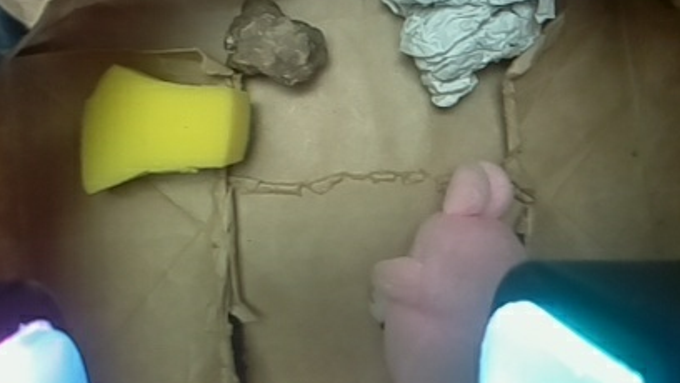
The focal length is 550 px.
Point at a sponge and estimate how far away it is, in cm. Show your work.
Pixel: (147, 124)
Opposite edges: (82, 129), (249, 129)
Apparent size = 249 − 82 = 167 px
Actual size ≈ 5.8 cm
Distance = focal length × actual size ÷ apparent size = 550 × 5.8 ÷ 167 = 19.1 cm
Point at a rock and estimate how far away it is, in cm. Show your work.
Pixel: (265, 44)
Opposite edges: (235, 19), (312, 76)
Apparent size = √((312 − 235)² + (76 − 19)²) = 96 px
Actual size ≈ 3.3 cm
Distance = focal length × actual size ÷ apparent size = 550 × 3.3 ÷ 96 = 18.9 cm
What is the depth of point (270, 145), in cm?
21.0
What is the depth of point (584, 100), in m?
0.198
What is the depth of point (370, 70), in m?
0.207
